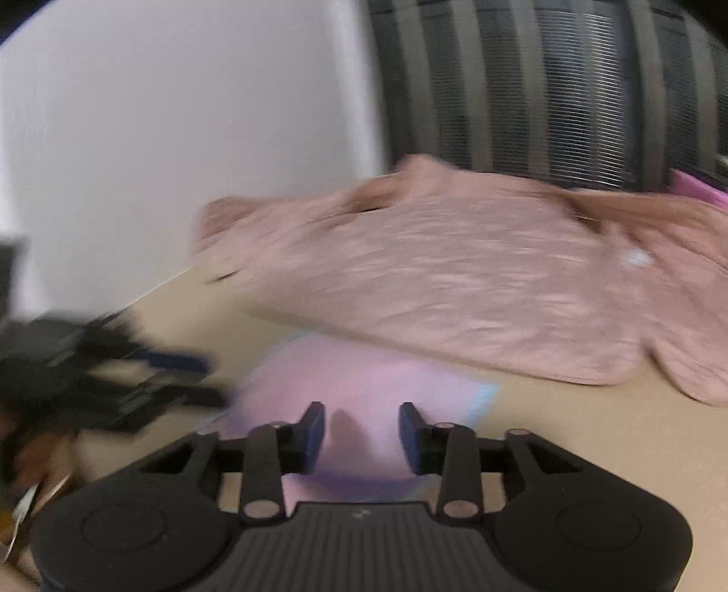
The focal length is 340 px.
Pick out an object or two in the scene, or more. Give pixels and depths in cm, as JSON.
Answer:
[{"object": "white wall", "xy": [182, 114], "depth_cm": 48.1}]

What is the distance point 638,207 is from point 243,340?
0.58 m

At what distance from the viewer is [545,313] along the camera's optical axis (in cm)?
29.3

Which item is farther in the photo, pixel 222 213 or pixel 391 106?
pixel 391 106

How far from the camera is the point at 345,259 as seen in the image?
0.45 meters

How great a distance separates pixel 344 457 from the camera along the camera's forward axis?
19.3 cm

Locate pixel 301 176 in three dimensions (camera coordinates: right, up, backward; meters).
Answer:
(-0.158, 0.381, -0.779)

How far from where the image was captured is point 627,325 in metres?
0.24

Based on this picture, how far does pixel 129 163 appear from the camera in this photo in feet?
1.43

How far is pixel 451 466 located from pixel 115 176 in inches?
25.26

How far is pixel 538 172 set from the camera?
62.9cm

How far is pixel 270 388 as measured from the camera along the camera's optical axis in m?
0.27

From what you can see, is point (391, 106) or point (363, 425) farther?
point (391, 106)

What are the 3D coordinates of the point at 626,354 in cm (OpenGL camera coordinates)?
(21.5, -2.0, -21.7)

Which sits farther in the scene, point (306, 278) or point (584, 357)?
point (306, 278)

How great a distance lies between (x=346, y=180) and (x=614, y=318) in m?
0.83

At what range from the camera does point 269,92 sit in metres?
0.62

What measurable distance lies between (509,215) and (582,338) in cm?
36.2
